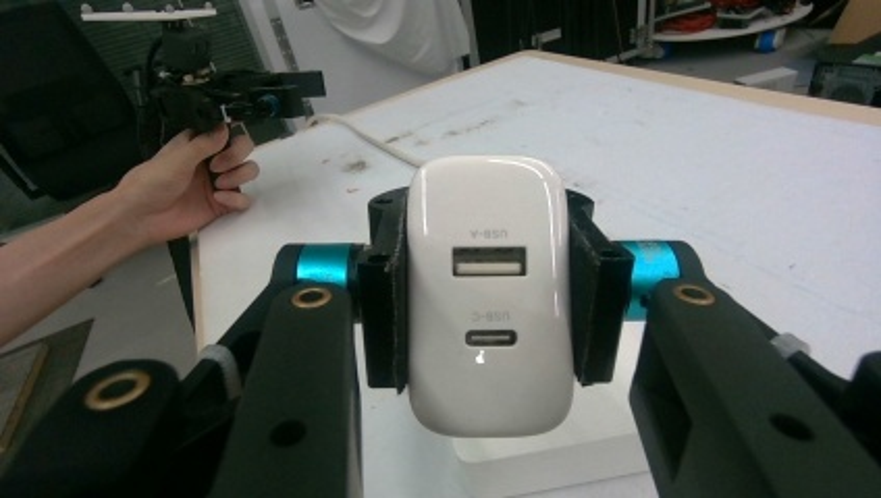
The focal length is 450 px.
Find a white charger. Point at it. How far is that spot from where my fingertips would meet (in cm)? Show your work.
Where the fingertips would meet: pixel (475, 274), depth: about 11.2 cm
White charger: pixel (491, 380), depth: about 9.3 cm
Forward = object depth - fingertip depth = 9.3 - 11.2 = -1.9 cm
Right of the fingertips: about 0.2 cm
Down from the fingertips: about 2.1 cm
Distance = sqrt(forward^2 + right^2 + down^2) = sqrt((-1.9)^2 + 0.2^2 + 2.1^2) = 2.8 cm
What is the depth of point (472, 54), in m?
2.006
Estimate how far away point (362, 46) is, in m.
1.753
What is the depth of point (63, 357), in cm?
146.3
